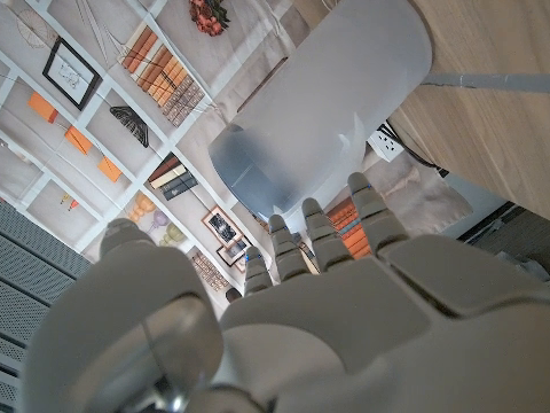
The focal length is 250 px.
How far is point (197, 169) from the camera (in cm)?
67.2
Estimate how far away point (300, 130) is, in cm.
28.9
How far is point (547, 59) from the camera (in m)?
0.186
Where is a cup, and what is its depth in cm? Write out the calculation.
Position in the image: (335, 103)
Edges: (283, 64), (366, 140)
Span in the image = √((366 − 283)² + (140 − 64)²) = 113 px
Real span ≈ 12.8 cm
Depth = focal length × real span ÷ span in the image = 250 × 12.8 ÷ 113 = 28.3 cm
